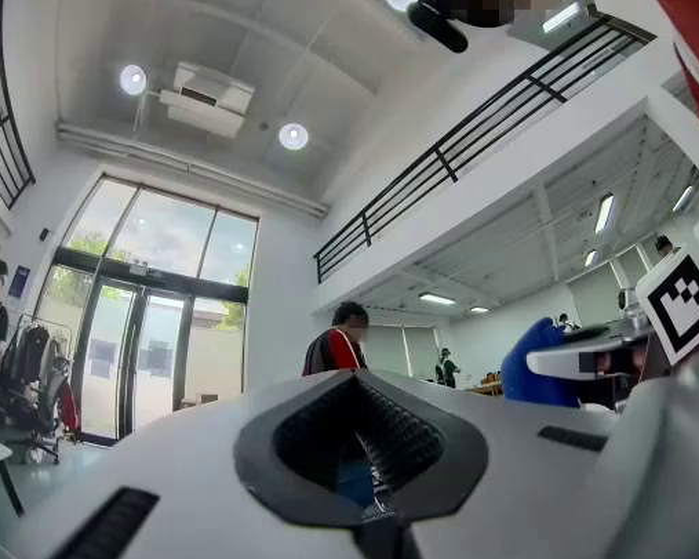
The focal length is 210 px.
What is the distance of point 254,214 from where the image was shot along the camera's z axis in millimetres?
4111

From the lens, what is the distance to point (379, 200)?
3.196m

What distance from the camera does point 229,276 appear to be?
3.460 metres

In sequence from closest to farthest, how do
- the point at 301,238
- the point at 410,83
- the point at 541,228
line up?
the point at 541,228, the point at 410,83, the point at 301,238

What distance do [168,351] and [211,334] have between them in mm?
708

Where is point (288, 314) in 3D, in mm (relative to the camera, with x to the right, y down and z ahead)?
(-1075, 620, 3623)

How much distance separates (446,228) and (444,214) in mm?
165

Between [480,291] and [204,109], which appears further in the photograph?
[480,291]

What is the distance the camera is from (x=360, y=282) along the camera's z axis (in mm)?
2968

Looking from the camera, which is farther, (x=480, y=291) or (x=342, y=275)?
(x=480, y=291)

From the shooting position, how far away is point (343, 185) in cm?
415.3

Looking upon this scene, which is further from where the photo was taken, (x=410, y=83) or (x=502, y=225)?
(x=410, y=83)

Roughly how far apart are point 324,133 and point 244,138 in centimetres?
173.8

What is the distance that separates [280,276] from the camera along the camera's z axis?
3.793 m

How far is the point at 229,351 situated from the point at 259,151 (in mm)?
4139

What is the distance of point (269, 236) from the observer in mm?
3935

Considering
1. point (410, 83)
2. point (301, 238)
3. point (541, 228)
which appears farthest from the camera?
point (301, 238)

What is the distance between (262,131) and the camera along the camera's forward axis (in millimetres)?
3582

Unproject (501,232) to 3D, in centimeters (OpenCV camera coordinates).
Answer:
(212.3, -63.3, 249.3)

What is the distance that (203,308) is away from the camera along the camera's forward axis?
9.941 ft

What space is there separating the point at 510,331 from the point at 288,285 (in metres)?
6.449

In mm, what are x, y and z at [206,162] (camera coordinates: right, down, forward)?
(-2872, -2297, 3313)

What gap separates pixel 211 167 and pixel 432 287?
4.850 meters
